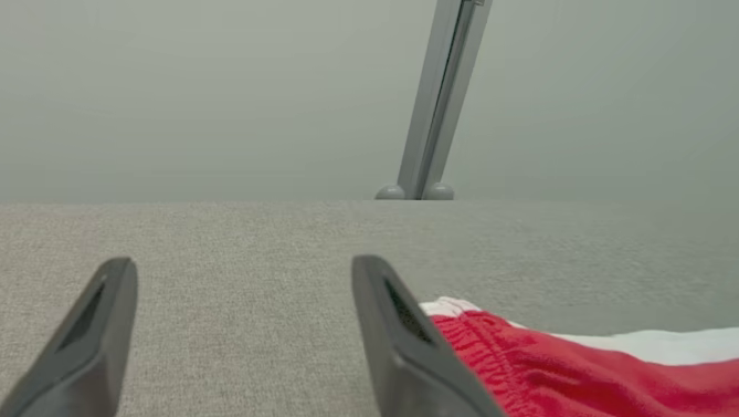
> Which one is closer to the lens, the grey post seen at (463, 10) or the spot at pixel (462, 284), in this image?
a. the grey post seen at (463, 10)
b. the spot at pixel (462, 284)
b.
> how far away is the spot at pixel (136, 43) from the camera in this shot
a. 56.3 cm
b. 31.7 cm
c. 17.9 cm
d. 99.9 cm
a.
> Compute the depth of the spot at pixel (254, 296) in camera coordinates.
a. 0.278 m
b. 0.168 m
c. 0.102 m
a.
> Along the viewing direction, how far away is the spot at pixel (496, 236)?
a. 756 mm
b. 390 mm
b.
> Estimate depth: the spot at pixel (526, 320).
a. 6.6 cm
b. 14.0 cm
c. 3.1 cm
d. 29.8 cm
d.
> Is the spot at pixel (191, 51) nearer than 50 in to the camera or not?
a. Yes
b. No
a.
